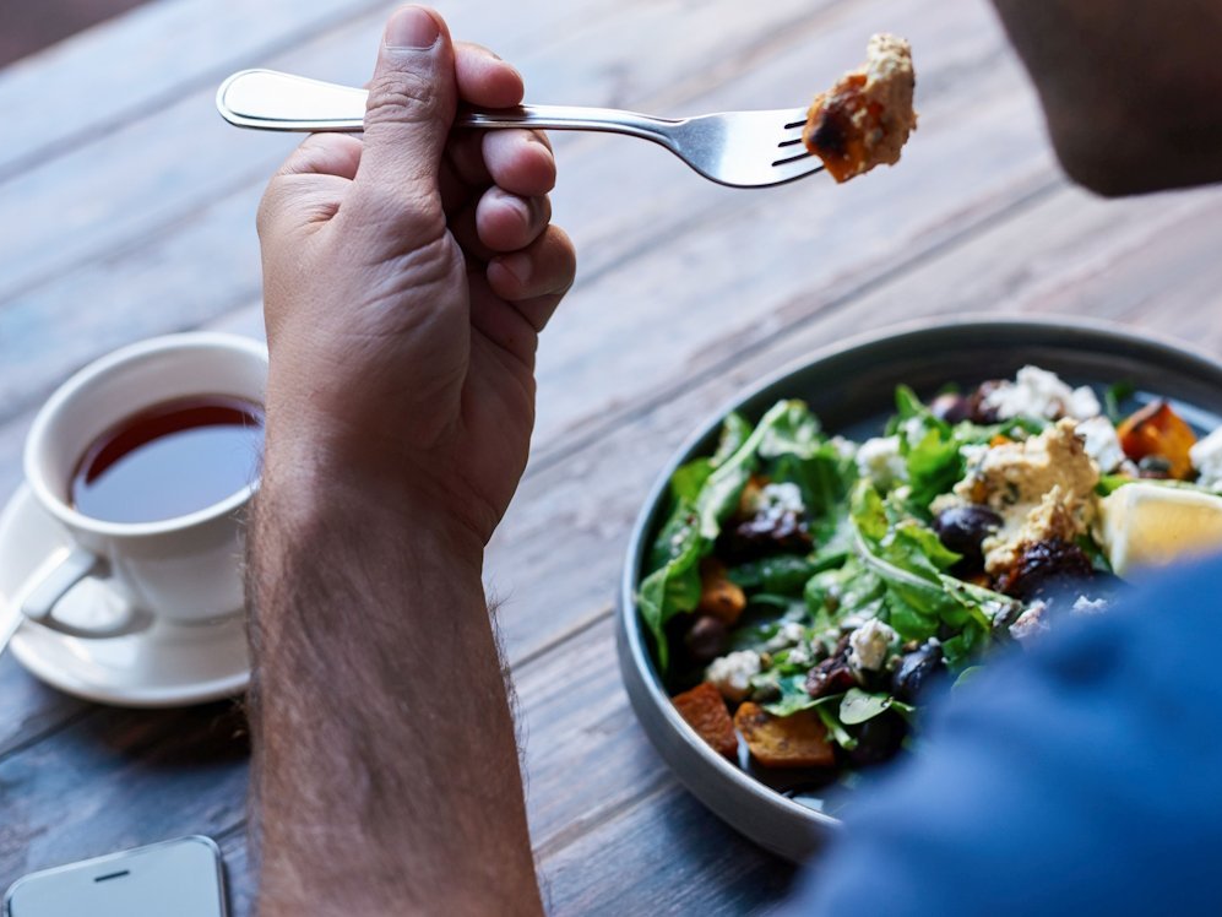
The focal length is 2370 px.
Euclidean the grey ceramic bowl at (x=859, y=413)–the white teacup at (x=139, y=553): 25.9 centimeters
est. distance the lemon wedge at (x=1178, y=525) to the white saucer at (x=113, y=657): 36.0 centimeters
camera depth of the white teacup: 77.4 centimeters
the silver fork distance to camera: 73.0 centimeters
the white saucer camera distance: 81.3 centimeters
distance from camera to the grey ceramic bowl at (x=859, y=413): 85.4 centimeters
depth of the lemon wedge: 74.5 centimeters
